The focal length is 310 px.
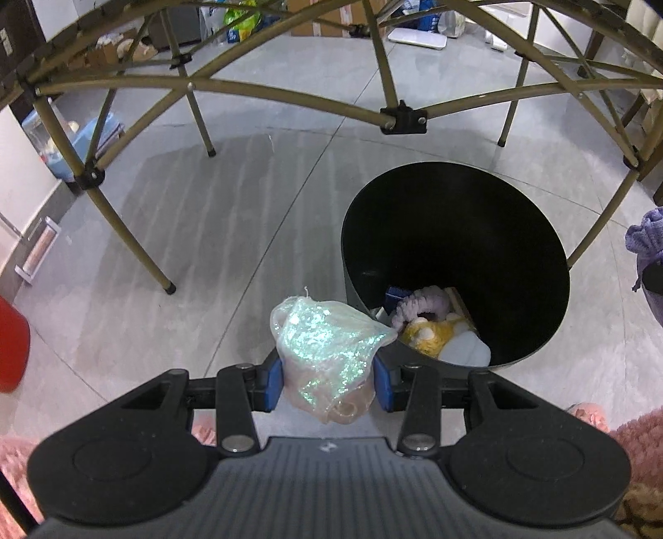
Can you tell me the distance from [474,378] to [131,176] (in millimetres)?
1011

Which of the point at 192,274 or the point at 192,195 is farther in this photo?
the point at 192,195

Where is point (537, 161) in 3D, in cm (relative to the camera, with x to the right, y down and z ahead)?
(60.4, -33.8, 71.0)

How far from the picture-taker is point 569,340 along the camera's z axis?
17.94 inches

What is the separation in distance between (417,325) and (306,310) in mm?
273

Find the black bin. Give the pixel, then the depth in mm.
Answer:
(534, 248), 279 mm

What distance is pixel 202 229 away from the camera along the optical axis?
0.64 metres

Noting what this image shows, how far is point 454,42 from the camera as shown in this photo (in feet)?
4.18

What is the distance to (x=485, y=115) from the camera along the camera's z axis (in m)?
0.83

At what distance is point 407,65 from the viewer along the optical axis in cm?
104.8

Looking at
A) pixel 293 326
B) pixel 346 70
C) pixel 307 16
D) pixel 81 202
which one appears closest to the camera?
pixel 293 326

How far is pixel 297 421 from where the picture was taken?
0.43m

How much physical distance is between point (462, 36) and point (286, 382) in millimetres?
2137

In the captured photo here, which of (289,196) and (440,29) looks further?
(440,29)

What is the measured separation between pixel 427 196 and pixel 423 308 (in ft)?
0.49

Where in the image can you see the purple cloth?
(644,240)

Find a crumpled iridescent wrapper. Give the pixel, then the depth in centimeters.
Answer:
[327, 353], 12.6 centimeters

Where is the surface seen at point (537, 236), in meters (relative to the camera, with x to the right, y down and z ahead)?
(0.217, -0.042, 0.271)

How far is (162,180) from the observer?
74.3cm

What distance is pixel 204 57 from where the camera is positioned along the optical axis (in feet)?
4.37
